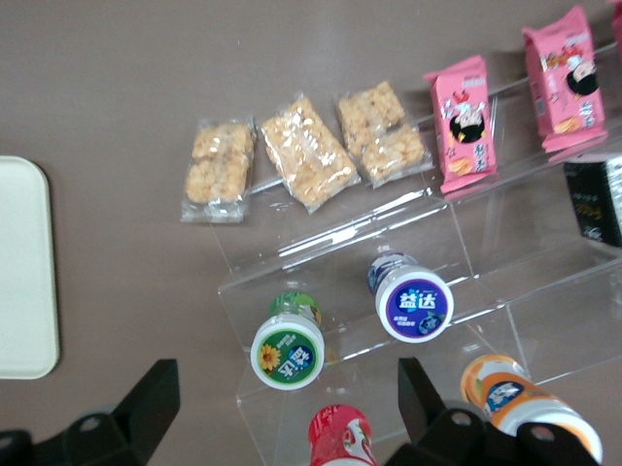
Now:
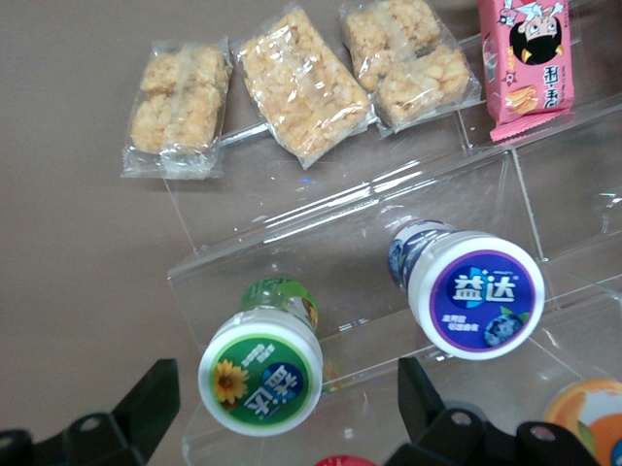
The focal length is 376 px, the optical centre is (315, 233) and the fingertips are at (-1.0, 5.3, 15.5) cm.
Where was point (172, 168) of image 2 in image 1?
[216, 214]
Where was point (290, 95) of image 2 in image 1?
[299, 161]
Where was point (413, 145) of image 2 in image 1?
[390, 191]
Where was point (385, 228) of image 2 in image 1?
[365, 257]
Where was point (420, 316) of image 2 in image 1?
[381, 317]
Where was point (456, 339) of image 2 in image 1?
[402, 330]
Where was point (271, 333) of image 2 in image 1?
[294, 328]
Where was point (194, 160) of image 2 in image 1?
[232, 209]
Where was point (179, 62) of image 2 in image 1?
[219, 137]
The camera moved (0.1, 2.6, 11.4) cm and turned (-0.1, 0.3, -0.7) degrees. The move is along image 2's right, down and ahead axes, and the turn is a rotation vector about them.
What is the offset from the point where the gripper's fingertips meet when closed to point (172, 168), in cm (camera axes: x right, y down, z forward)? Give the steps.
In image 1: (216, 214)
Lens distortion: small
Without the rotation = (216, 214) rotated by (0.1, -0.3, 0.7) degrees = (214, 212)
Disparity in y = 212 - 168 = 44 px
Pixels from centre = 212 - 233 = -21 px
Depth = (focal length * move down - pixels from centre * move ahead) / disparity = (376 * 2.6 - (-21) * 11.4) / 44 = (977.6 - (-239.4)) / 44 = 1217 / 44 = 27.7 cm
Right of the camera = (x - centre x) * depth / focal length = (172 - 315) * 27.7 / 376 = -10.5 cm
Down from the camera = (y - centre y) * depth / focal length = (168 - 233) * 27.7 / 376 = -4.8 cm
From the fingertips = (right, down, depth) - fingertips = (-10.5, -4.8, 27.7) - (-1.0, 5.3, 15.5) = (-9.5, -10.1, 12.2) cm
Between the fingers? no
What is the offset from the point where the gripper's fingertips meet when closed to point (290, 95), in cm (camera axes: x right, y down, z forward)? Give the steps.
In image 1: (299, 161)
Lens distortion: small
Without the rotation = (299, 161) rotated by (0.1, -0.3, 0.7) degrees = (298, 160)
Disparity in y = 160 - 95 = 65 px
Pixels from centre = 160 - 233 = -73 px
Depth = (focal length * move down - pixels from centre * move ahead) / disparity = (376 * 2.6 - (-73) * 11.4) / 65 = (977.6 - (-832.2)) / 65 = 1809.8 / 65 = 27.8 cm
Right of the camera = (x - centre x) * depth / focal length = (290 - 315) * 27.8 / 376 = -1.8 cm
Down from the camera = (y - centre y) * depth / focal length = (95 - 233) * 27.8 / 376 = -10.2 cm
From the fingertips = (right, down, depth) - fingertips = (-1.8, -10.2, 27.8) - (-1.0, 5.3, 15.5) = (-0.8, -15.5, 12.3) cm
Between the fingers? no
